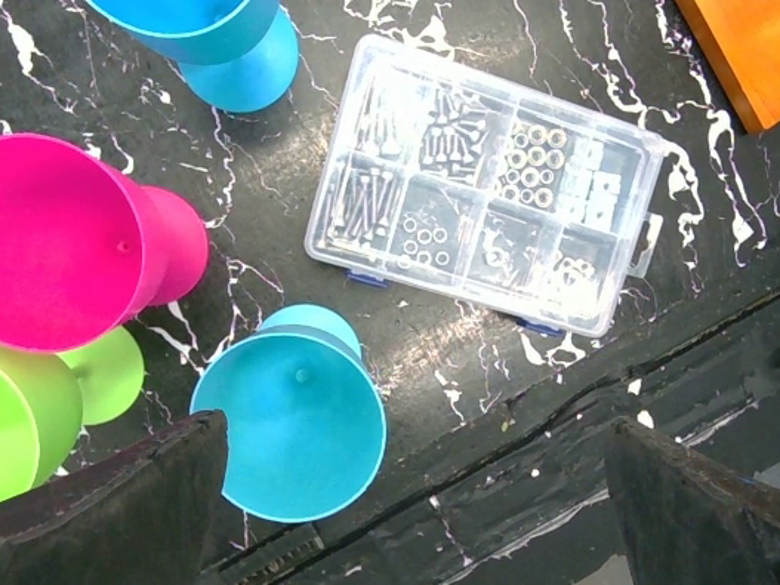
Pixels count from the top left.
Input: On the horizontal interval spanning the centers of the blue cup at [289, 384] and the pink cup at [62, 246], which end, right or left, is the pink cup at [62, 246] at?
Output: left
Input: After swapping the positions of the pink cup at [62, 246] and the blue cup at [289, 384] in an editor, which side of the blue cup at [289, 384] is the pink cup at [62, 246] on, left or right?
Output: right
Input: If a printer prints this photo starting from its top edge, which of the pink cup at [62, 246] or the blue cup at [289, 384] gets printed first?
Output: the pink cup
